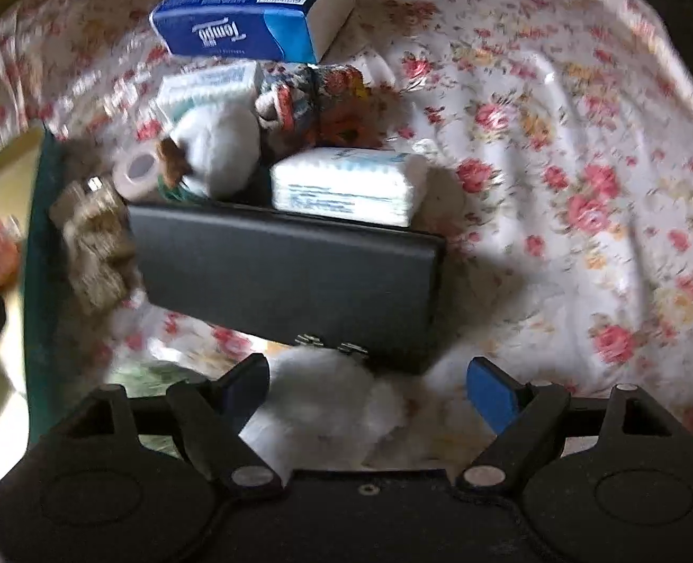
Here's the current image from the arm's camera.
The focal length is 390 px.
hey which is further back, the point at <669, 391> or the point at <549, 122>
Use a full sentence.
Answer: Of the point at <669, 391> and the point at <549, 122>, the one with the larger depth is the point at <549, 122>.
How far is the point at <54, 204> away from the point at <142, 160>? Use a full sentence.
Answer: The Euclidean distance from the point at <54, 204> to the point at <142, 160> measures 0.078 m.
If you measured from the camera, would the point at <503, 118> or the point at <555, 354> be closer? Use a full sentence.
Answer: Depth-wise, of the point at <503, 118> and the point at <555, 354>, the nearer is the point at <555, 354>.
